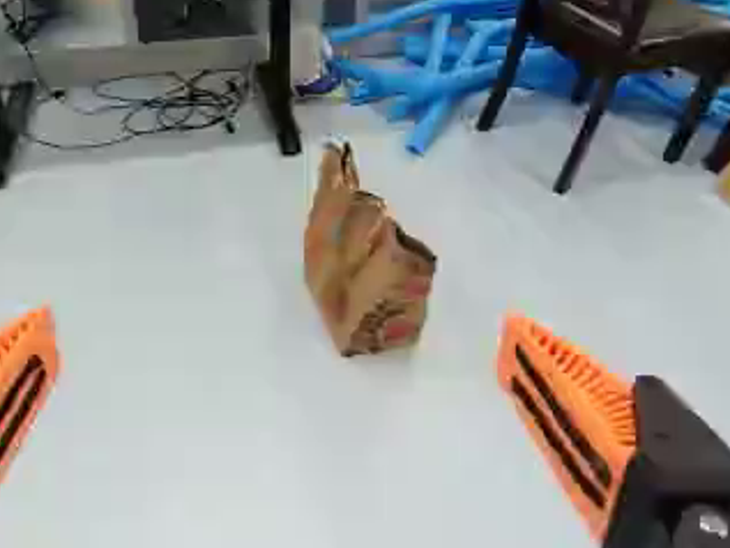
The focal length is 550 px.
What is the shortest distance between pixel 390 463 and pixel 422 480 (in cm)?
6.1

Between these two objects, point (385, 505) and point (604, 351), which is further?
point (604, 351)

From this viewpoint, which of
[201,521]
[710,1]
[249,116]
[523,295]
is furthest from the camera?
[710,1]

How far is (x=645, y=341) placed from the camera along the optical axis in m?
1.341

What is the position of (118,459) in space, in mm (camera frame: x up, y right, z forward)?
(-338, -449, 990)

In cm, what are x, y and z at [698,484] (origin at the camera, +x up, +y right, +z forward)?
(-4.2, 6.7, 12.9)

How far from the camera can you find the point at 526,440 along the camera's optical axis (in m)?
1.141

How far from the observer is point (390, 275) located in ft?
3.411

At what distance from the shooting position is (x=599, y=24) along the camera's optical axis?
141.3 cm

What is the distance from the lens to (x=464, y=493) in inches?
41.58

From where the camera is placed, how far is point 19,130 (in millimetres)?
1611

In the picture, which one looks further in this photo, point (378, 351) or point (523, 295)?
point (523, 295)

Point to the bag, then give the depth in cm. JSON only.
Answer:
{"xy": [362, 272], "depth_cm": 111.9}

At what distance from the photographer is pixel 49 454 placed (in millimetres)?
973

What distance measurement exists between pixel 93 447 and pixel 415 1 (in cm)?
191.5

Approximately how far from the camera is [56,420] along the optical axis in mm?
1017

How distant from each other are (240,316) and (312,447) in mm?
336

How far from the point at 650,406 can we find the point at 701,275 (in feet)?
5.124
